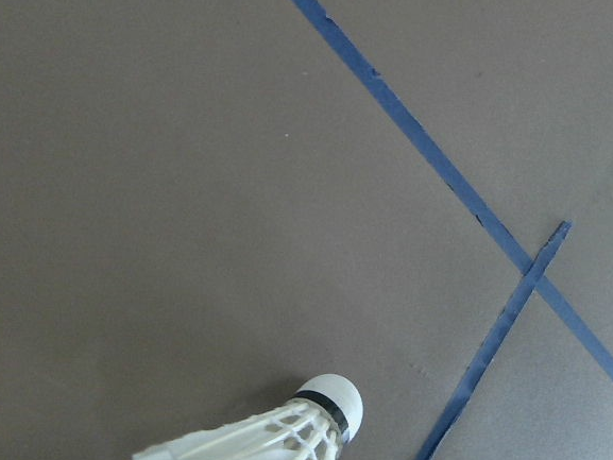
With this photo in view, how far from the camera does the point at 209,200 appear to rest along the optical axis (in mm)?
196

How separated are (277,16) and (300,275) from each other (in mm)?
110

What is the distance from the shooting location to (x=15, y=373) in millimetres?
165

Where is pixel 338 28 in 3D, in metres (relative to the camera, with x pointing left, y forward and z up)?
(-0.014, 0.224, 0.090)

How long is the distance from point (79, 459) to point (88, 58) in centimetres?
14.1

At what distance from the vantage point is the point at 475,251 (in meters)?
0.25

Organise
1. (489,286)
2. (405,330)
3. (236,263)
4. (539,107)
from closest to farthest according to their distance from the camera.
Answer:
(236,263) → (405,330) → (489,286) → (539,107)

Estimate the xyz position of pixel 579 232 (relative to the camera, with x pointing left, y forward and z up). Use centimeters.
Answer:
(-15.6, 28.3, -0.1)

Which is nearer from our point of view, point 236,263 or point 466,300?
point 236,263

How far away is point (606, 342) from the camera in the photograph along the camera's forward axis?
0.29m

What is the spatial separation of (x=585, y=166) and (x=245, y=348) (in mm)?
223

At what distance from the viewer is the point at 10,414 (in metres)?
0.16

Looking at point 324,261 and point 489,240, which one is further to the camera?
point 489,240

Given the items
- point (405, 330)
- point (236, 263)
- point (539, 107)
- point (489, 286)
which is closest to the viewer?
point (236, 263)

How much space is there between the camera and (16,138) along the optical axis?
0.556ft

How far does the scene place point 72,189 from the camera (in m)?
0.18

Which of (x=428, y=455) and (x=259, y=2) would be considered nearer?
(x=259, y=2)

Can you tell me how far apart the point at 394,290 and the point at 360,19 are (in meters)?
0.12

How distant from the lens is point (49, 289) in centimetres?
17.1

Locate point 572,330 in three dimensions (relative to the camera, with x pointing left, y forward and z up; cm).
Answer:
(-14.8, 27.6, -5.6)

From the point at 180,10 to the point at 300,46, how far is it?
0.05 meters

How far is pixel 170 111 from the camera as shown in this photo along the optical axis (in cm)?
19.2

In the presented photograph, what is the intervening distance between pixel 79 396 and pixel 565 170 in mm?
267
